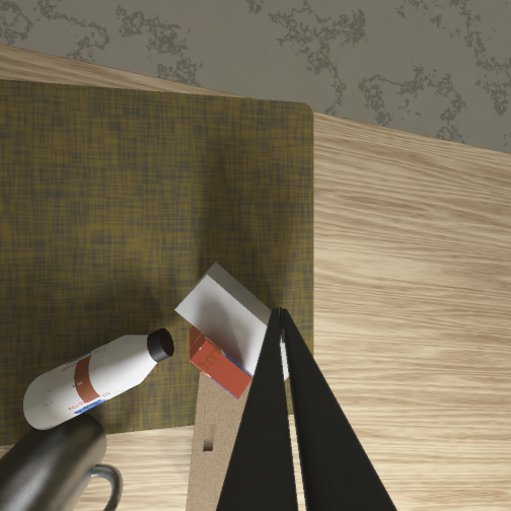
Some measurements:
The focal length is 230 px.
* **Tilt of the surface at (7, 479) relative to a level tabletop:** 90 degrees
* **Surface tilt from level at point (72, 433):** 90 degrees
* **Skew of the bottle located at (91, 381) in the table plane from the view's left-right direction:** 25 degrees
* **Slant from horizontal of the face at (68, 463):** 90 degrees
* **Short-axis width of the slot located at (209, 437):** 10 mm
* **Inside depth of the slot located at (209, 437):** 4 mm
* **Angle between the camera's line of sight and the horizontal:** 83 degrees
